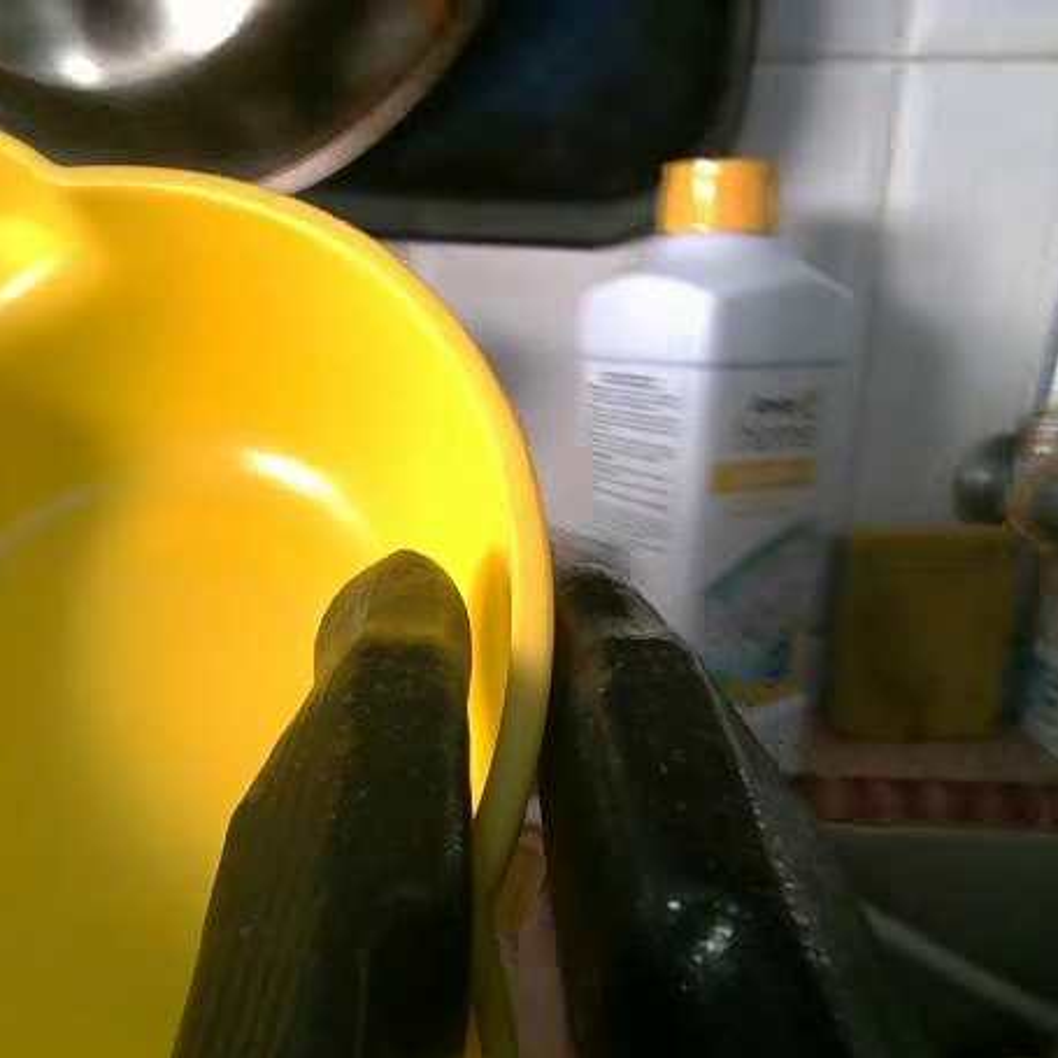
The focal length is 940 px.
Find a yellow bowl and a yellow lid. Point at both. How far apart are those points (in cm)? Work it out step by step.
Yellow bowl: pixel (38, 442), depth ≈ 14.9 cm
Yellow lid: pixel (710, 196), depth ≈ 31.0 cm
Offset across the image ≈ 18.9 cm
Depth offset = 31.0 - 14.9 = 16.1 cm
Straight-line distance = √(offset across the image² + depth offset²) = √(18.9² + 16.1²) = 24.8 cm
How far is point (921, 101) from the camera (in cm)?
36.3
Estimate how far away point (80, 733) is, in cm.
14.5
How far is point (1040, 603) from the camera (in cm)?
37.7
